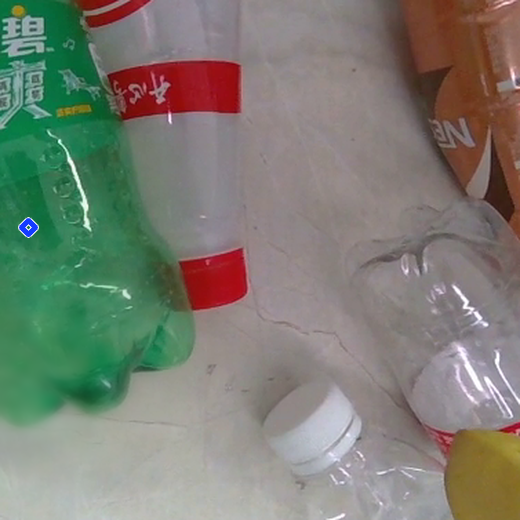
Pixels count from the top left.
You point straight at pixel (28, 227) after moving 4.0 centimetres to the left and 2.3 centimetres up.
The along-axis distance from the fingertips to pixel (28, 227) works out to 4.8 centimetres.
